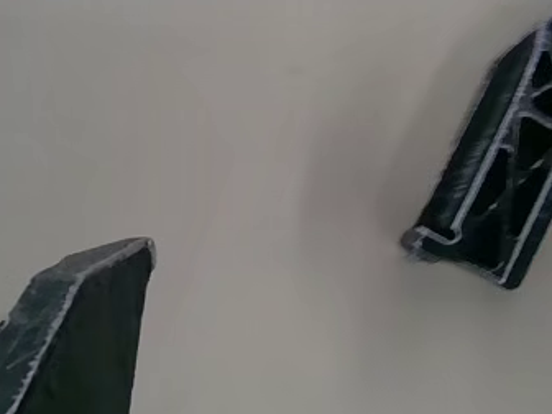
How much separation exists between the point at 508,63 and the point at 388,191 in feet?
0.14

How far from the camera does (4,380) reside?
6.4cm

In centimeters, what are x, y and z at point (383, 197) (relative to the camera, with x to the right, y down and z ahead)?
(2.7, -0.2, 15.8)

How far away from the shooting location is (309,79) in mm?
168

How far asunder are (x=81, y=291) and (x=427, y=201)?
0.327ft

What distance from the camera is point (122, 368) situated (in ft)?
0.28

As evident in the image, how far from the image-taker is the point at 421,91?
0.527ft

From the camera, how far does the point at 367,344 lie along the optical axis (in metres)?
0.15

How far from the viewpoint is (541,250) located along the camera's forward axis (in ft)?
0.48

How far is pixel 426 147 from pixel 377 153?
0.01 metres

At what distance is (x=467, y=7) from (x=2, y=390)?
0.14 m

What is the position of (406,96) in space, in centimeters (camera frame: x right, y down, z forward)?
(3.4, -2.8, 16.1)

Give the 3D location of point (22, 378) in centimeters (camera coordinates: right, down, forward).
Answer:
(-2.4, 1.6, 6.4)

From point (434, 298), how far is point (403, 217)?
2.1cm

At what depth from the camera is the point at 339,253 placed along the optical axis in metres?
0.16

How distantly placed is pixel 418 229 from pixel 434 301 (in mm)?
17

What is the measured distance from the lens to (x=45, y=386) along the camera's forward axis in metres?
0.07

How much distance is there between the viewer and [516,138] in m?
0.14
